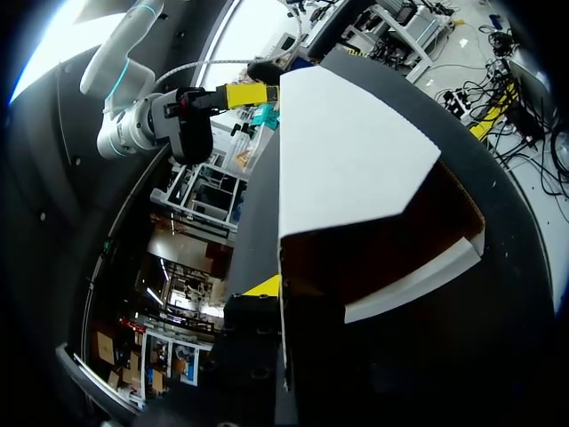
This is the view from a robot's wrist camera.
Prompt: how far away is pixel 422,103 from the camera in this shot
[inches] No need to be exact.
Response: Looks like 4 in.

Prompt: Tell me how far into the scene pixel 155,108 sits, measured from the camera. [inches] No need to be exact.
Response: About 7 in.

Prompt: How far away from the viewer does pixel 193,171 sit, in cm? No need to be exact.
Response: Pixel 193,171 sits about 360 cm away.

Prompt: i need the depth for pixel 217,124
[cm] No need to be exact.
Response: About 443 cm from the camera.

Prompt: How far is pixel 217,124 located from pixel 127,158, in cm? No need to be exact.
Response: Approximately 255 cm.

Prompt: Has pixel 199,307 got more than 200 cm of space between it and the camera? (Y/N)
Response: Y

